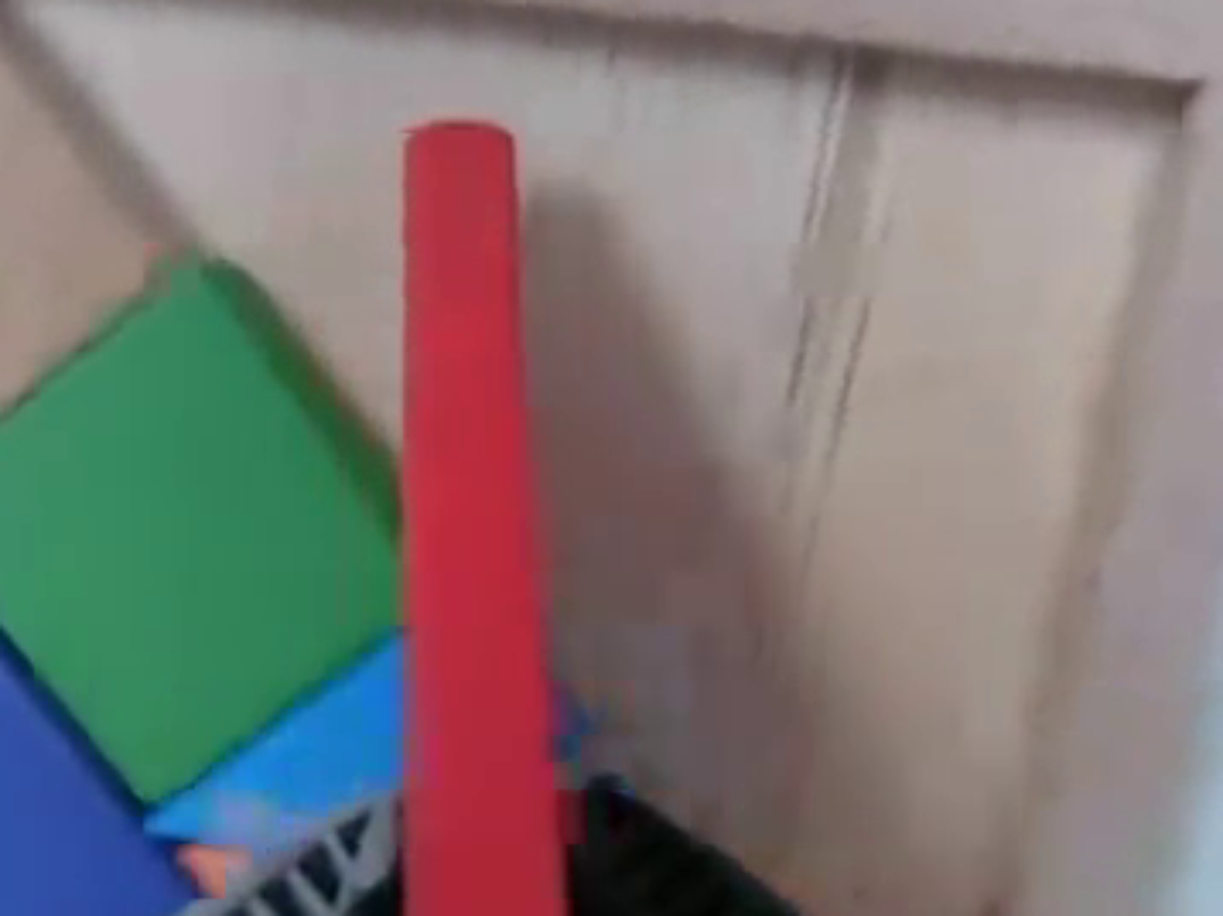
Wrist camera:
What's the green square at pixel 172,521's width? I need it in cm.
3.8 centimeters

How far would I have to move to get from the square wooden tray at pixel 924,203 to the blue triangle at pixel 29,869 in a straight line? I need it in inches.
4.0 inches

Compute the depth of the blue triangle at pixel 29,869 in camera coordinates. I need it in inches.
5.9 inches

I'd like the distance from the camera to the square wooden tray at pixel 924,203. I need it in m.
0.126 meters

